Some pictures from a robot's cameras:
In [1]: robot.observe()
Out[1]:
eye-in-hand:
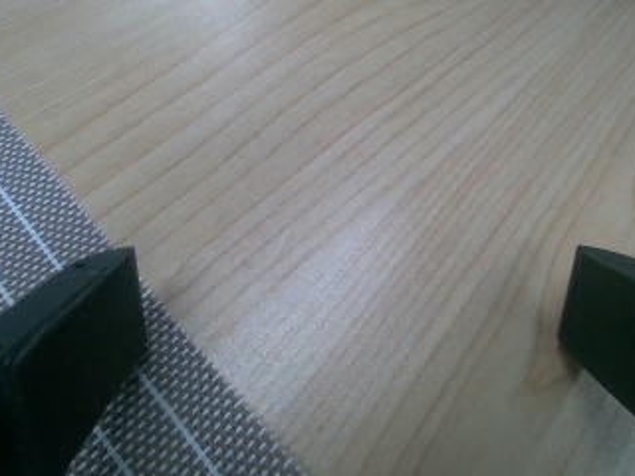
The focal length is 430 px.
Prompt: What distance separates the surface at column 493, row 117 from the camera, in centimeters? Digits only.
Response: 12.7

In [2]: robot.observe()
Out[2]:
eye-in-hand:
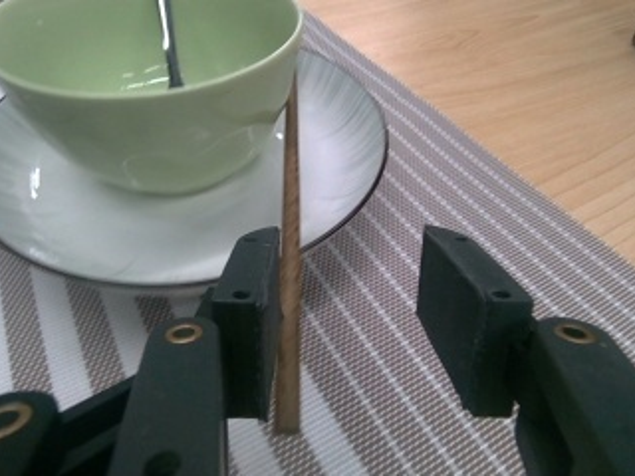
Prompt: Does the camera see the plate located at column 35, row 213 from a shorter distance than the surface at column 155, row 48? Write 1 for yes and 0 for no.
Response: 1

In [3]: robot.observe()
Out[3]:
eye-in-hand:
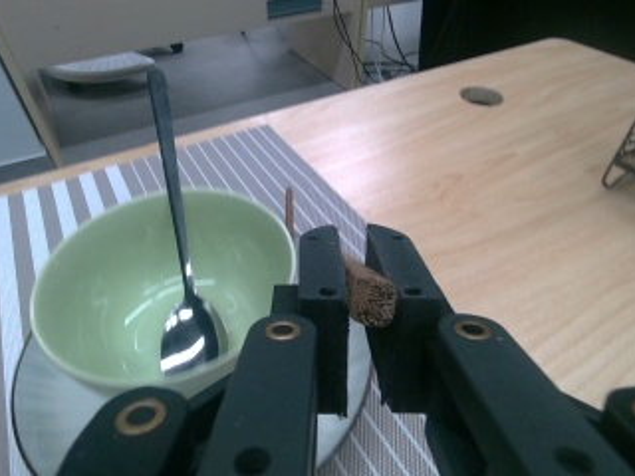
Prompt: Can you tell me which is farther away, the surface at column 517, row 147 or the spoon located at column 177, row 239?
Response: surface at column 517, row 147

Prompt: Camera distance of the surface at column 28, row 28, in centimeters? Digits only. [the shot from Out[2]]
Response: 17.0

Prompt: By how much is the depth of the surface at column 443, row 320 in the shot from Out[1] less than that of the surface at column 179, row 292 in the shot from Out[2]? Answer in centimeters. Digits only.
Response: 4.2

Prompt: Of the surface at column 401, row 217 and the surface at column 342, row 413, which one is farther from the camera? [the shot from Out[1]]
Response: surface at column 401, row 217

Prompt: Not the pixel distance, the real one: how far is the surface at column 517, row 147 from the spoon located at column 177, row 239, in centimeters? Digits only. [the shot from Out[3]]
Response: 34.1

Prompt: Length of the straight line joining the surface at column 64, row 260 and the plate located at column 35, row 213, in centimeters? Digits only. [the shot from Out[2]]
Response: 3.6

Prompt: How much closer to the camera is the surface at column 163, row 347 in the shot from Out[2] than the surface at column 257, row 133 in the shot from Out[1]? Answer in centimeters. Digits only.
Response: 5.8

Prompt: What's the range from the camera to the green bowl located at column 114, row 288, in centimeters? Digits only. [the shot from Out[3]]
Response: 23.0

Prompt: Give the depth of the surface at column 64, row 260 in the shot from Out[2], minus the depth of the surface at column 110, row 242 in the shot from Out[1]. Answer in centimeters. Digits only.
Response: 5.0

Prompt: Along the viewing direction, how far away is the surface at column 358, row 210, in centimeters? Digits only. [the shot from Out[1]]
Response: 11.2

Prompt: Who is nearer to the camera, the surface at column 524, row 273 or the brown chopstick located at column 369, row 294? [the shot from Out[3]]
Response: brown chopstick located at column 369, row 294

